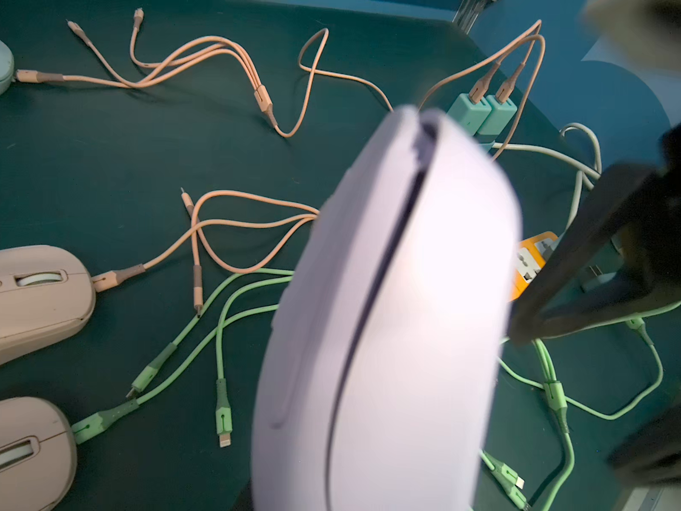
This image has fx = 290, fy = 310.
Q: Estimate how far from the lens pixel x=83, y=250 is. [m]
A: 0.203 meters.
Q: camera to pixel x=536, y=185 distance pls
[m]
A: Close to 0.435 meters.
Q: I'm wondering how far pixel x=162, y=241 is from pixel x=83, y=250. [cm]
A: Roughly 4.9 centimeters.
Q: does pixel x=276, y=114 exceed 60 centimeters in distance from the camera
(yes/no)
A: No
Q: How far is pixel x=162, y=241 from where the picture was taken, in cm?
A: Roughly 22.3 centimeters.
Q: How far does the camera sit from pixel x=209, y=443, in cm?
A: I'd say 16.9 centimeters.
